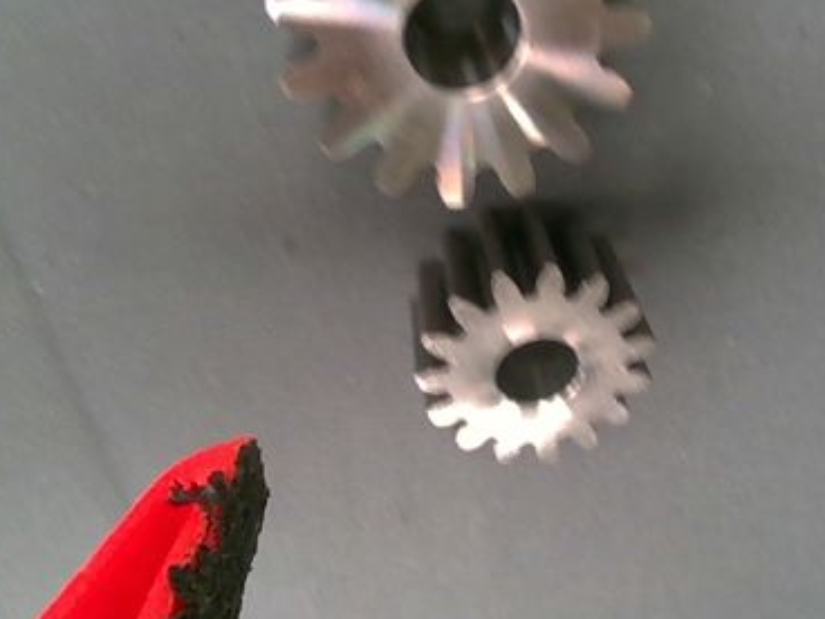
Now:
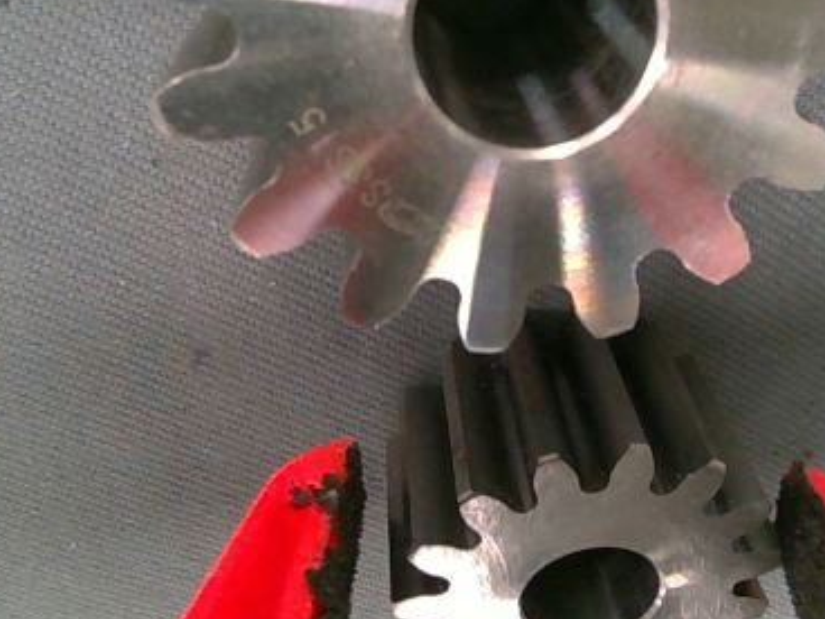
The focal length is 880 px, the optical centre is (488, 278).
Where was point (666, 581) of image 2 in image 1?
[583, 362]
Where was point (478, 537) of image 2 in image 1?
[463, 330]
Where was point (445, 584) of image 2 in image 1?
[446, 364]
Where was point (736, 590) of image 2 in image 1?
[630, 369]
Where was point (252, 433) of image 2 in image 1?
[324, 298]
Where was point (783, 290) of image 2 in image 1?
[660, 188]
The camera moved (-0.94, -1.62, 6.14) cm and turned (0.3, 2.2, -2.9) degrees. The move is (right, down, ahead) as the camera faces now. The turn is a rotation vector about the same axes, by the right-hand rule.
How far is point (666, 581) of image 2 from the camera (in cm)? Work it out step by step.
Match in image 1: (583, 362)
Lens distortion: small
Corrected for the turn = (583, 362) rotated by (-0.3, -2.2, 2.9) degrees = (545, 370)
Shift in y = 370 - 581 = -211 px
Pixels from centre = 370 - 278 = 92 px
Depth = (focal length × move down - pixels from centre × move ahead) / shift = (880 × (-1.62) - 92 × 6.14) / (-211) = (-1425.6 - 564.88) / (-211) = -1990.48 / (-211) = 9.4 cm
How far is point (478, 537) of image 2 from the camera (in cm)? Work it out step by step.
Match in image 1: (463, 330)
Lens distortion: small
Corrected for the turn = (463, 330) rotated by (-0.3, -2.2, 2.9) degrees = (426, 333)
Shift in y = 333 - 537 = -204 px
Pixels from centre = 333 - 278 = 55 px
Depth = (focal length × move down - pixels from centre × move ahead) / shift = (880 × (-1.62) - 55 × 6.14) / (-204) = (-1425.6 - 337.7) / (-204) = -1763.3 / (-204) = 8.6 cm
